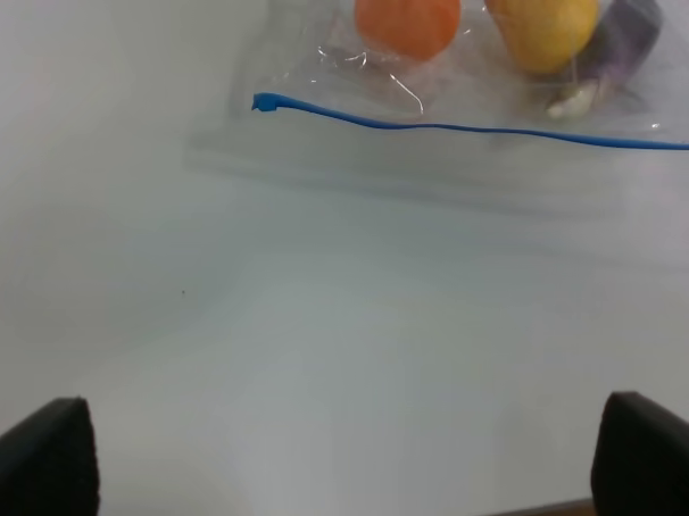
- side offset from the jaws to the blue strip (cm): 5.1 to the left
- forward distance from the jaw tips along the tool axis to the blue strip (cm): 43.9
